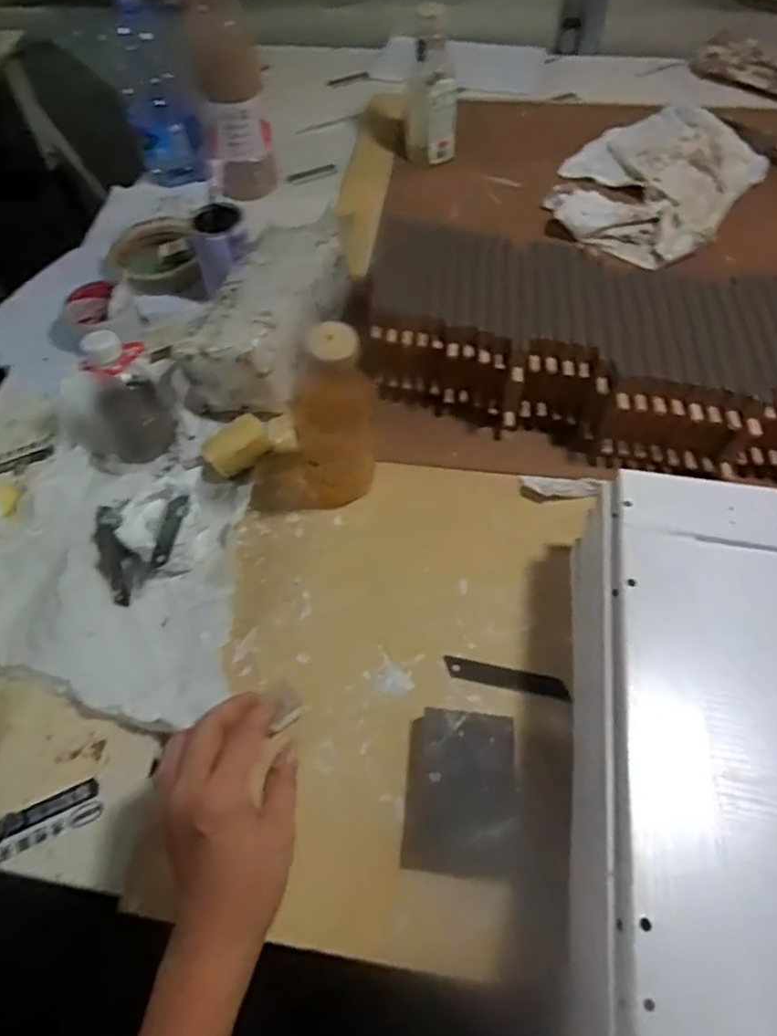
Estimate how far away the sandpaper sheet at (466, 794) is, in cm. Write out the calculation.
Edges: (456, 709), (456, 877)
Real span ~ 12.2 cm
Span in pixels = 877 - 709 = 168 px
Focal length ~ 690 px
Depth = focal length * real span / span in pixels = 690 * 12.2 / 168 = 50.1 cm
